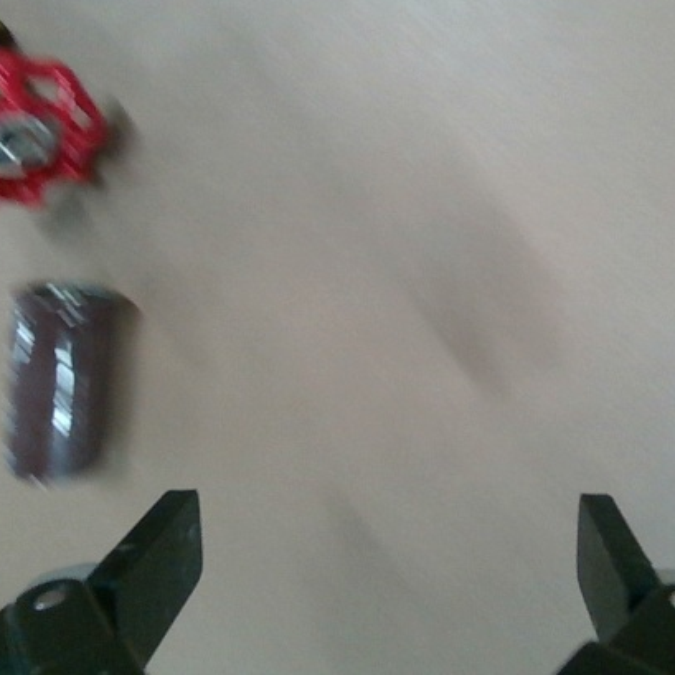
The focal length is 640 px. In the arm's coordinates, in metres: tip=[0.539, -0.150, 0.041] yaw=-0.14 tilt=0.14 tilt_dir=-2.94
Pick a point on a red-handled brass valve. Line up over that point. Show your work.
Red-handled brass valve: at (2, 132)
Where the gripper would land: (417, 453)
Error right in the image ≈ -0.109 m
Error up in the image ≈ 0.104 m
Image right, in the arm's axes = (cos(yaw), sin(yaw)) = (cos(-0.14), sin(-0.14)) = (0.990, -0.140)
Image up, in the arm's axes = (-sin(yaw), cos(yaw)) = (0.140, 0.990)
Move = error right × image right + error up × image up = -0.109 × (0.990, -0.140) + 0.104 × (0.140, 0.990) = (-0.093, 0.118) m
New position = tip + move = (0.539, -0.150) + (-0.093, 0.118) = (0.446, -0.032) m
Length of the move = √((-0.093)² + 0.118²) = 0.150 m
Lined up to begin with (within 0.02 m)? 0.150 ≥ 0.02, so no
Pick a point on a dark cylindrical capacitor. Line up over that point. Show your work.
Dark cylindrical capacitor: at (58, 377)
Where the gripper would land: (417, 453)
Error right in the image ≈ -0.112 m
Error up in the image ≈ 0.030 m
Image right, in the arm's axes = (cos(yaw), sin(yaw)) = (cos(-0.14), sin(-0.14)) = (0.990, -0.140)
Image up, in the arm's axes = (-sin(yaw), cos(yaw)) = (0.140, 0.990)
Move = error right × image right + error up × image up = -0.112 × (0.990, -0.140) + 0.030 × (0.140, 0.990) = (-0.107, 0.045) m
New position = tip + move = (0.539, -0.150) + (-0.107, 0.045) = (0.432, -0.105) m
Length of the move = √((-0.107)² + 0.045²) = 0.116 m
Lined up to begin with (within 0.02 m)? 0.116 ≥ 0.02, so no
